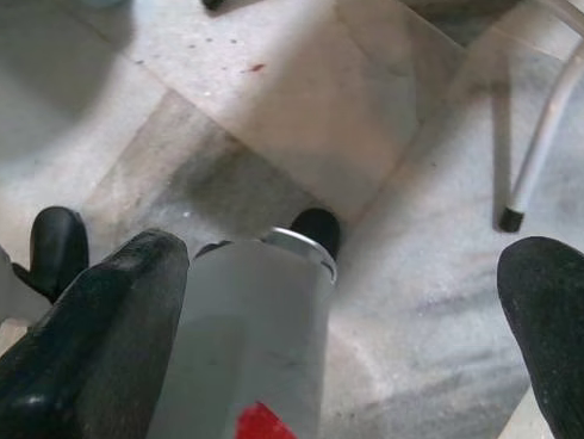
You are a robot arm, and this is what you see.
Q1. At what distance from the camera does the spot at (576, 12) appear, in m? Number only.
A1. 0.517

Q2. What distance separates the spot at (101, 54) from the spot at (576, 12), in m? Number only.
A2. 0.580

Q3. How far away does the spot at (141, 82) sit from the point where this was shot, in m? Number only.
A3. 0.651

